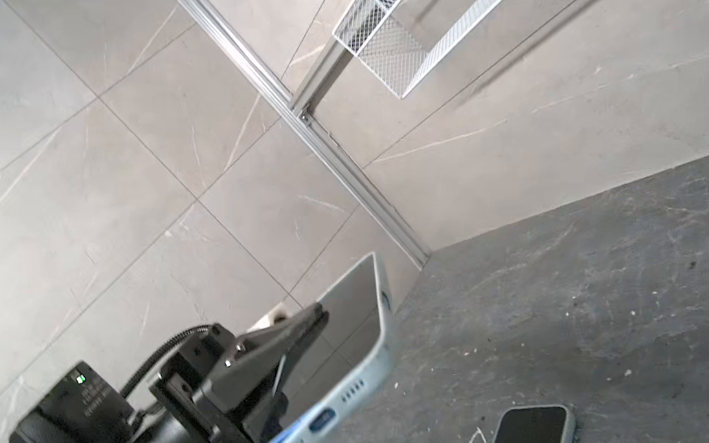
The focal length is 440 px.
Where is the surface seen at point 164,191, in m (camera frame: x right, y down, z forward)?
(-0.363, -0.051, 0.791)

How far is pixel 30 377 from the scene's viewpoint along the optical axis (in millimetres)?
617

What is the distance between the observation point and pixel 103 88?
0.79 m

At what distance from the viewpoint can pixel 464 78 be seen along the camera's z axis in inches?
27.69

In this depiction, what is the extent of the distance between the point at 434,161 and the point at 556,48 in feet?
0.92

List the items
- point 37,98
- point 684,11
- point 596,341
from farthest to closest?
point 37,98
point 684,11
point 596,341

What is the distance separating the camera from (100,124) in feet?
2.52

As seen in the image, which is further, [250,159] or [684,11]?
[250,159]

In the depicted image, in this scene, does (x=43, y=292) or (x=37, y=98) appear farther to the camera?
(x=37, y=98)

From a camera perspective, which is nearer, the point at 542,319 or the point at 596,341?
the point at 596,341

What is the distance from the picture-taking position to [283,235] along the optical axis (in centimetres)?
88.5

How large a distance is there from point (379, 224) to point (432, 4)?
1.509 ft

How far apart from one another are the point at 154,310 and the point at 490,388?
0.56 m

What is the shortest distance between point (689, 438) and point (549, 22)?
17.91 inches

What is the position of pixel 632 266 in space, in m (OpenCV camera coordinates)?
(0.294, 0.048, 0.503)

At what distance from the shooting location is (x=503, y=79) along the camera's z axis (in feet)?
2.19

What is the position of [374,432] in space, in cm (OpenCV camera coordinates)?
(2.5, 28.4, 61.0)

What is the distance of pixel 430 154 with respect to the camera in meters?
0.84

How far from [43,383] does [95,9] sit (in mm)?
653

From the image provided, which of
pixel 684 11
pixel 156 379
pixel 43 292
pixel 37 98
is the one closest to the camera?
pixel 156 379

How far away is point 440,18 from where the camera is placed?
0.66 metres

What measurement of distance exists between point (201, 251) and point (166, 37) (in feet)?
1.38

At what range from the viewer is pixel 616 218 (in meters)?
0.59
